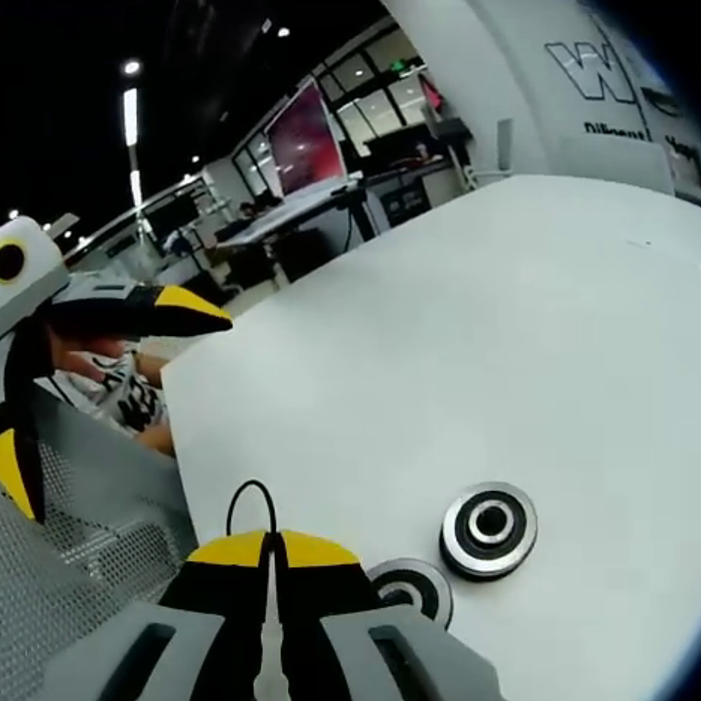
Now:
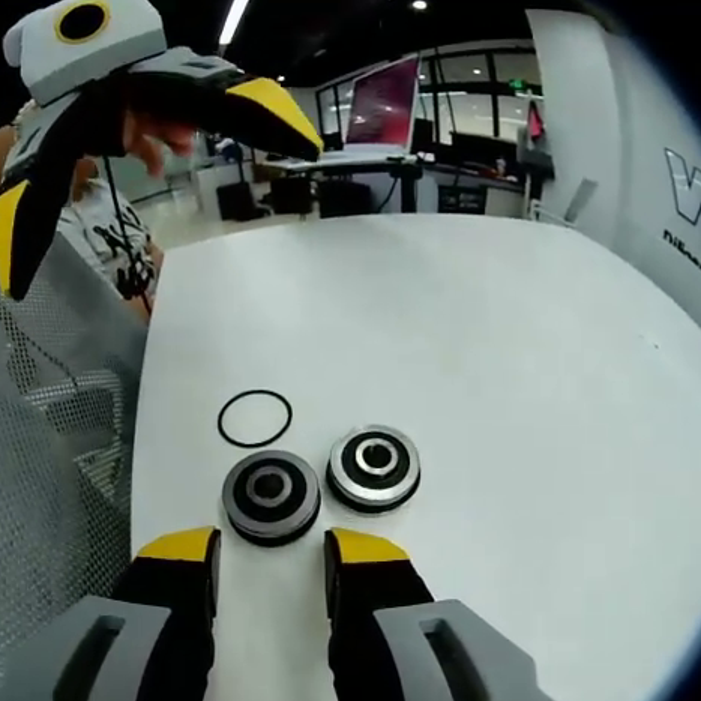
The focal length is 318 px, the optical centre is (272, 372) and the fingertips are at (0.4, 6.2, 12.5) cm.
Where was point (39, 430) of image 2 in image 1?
[99, 599]
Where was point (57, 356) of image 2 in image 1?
[88, 517]
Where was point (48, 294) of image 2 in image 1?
[59, 462]
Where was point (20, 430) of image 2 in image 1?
[82, 611]
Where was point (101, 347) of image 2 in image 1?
[130, 489]
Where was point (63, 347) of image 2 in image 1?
[91, 503]
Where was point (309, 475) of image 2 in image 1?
[430, 571]
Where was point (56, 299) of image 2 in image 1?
[68, 463]
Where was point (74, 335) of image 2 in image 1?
[98, 488]
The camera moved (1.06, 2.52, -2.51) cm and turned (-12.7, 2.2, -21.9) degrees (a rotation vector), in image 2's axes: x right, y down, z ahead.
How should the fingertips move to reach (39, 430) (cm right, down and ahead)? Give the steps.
Same point in image 1: (99, 599)
Lens distortion: too large to triangulate
Depth by eye ~ 15.2 cm
Right of the camera ~ -14.1 cm
Down from the camera ~ 3.5 cm
From the fingertips = (right, down, depth) - fingertips = (-14.1, 3.5, 15.2) - (0.4, 6.2, 12.5) = (-14.5, -2.7, 2.7) cm
Would closing now pinch that exact spot? no
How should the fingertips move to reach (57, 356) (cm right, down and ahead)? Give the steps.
Same point in image 1: (88, 517)
Lens distortion: too large to triangulate
Depth by eye ~ 18.4 cm
Right of the camera ~ -14.9 cm
Down from the camera ~ -1.1 cm
From the fingertips = (right, down, depth) - fingertips = (-14.9, -1.1, 18.4) - (0.4, 6.2, 12.5) = (-15.3, -7.3, 5.9) cm
Would closing now pinch that exact spot? no
